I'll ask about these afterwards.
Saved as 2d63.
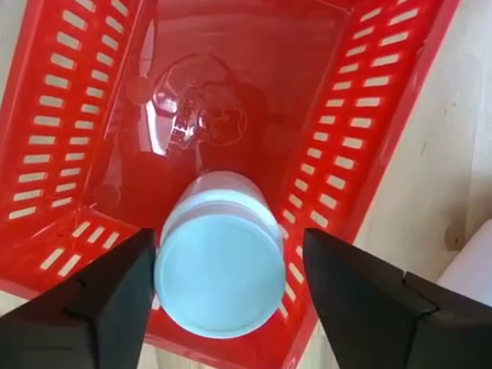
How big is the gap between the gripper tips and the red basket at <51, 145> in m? 0.078
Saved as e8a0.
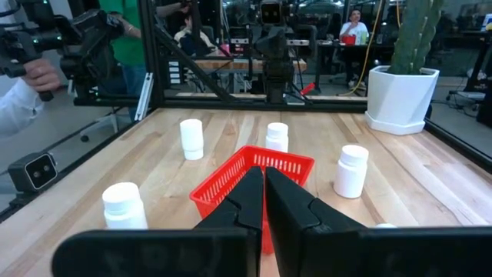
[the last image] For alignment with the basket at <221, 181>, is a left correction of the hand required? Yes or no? Yes.
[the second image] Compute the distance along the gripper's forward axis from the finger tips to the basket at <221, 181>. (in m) 0.190
